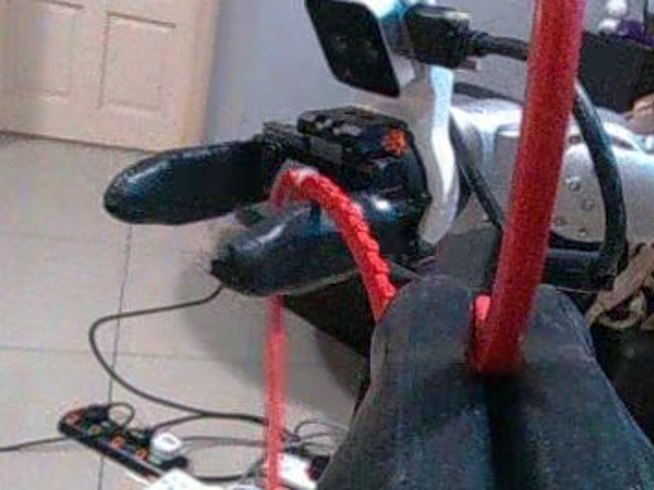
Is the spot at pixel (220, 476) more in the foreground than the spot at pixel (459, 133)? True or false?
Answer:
false
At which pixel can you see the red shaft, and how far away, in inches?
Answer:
(535, 163), 2.4 in
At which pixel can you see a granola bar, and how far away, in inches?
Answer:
I can't answer that: there isn't a granola bar in the photo.
